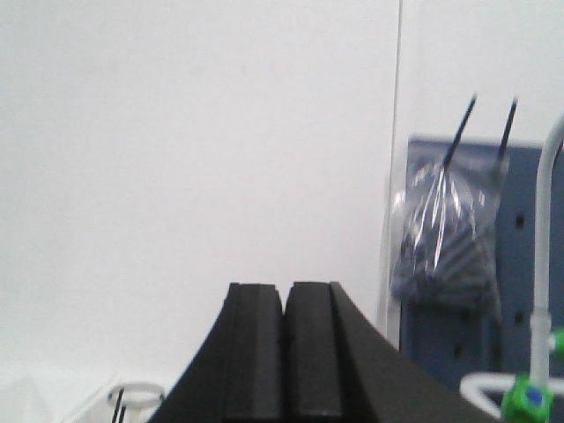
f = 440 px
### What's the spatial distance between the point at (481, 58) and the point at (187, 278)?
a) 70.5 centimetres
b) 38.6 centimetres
a

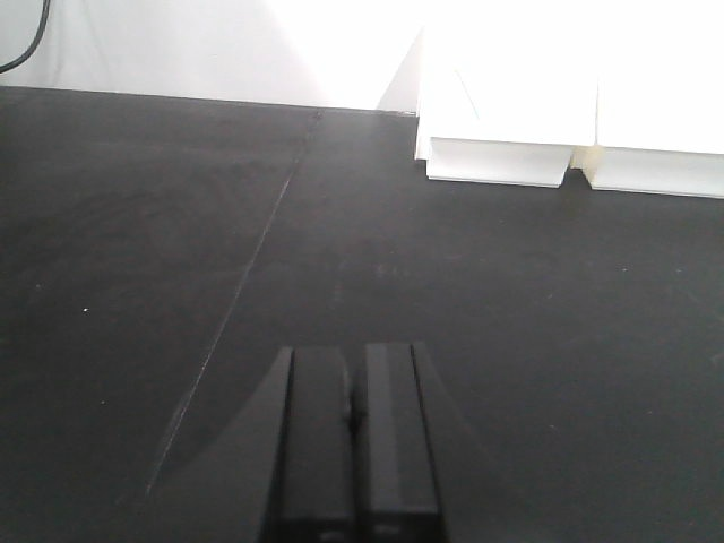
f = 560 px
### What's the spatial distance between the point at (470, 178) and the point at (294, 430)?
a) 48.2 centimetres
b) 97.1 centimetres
a

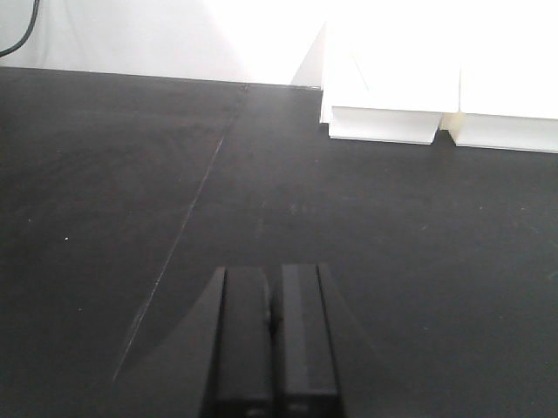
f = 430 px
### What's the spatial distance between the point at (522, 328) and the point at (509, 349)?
2.6 centimetres

